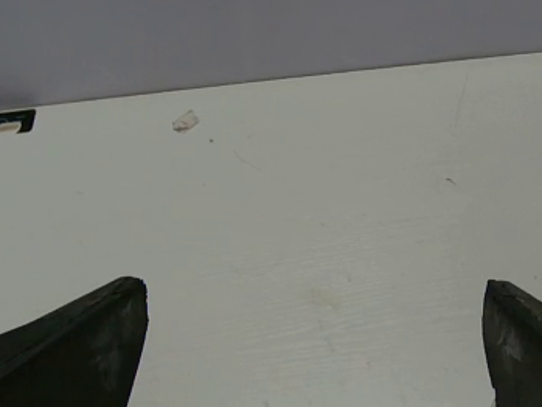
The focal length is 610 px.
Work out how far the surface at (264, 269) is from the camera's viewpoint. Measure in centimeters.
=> 50.1
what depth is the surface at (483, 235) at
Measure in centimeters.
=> 50.2
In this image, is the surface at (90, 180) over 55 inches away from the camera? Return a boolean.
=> false
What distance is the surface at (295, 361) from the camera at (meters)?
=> 0.445
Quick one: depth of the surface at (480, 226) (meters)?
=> 0.508
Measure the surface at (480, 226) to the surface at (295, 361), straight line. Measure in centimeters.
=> 19.8
